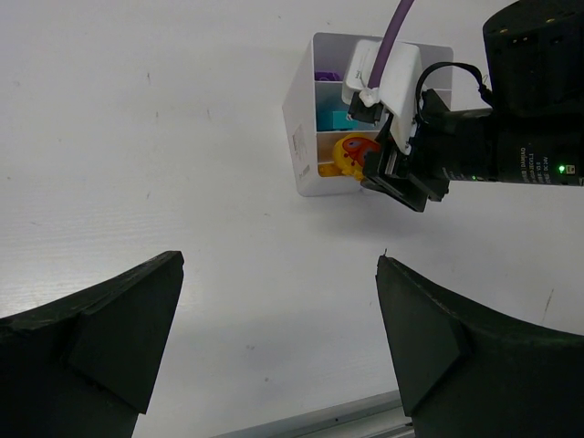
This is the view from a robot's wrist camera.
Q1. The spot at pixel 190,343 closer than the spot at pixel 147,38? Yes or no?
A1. yes

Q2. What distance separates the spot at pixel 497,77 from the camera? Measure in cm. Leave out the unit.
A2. 21.6

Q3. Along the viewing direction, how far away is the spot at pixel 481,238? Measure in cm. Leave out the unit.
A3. 55.3

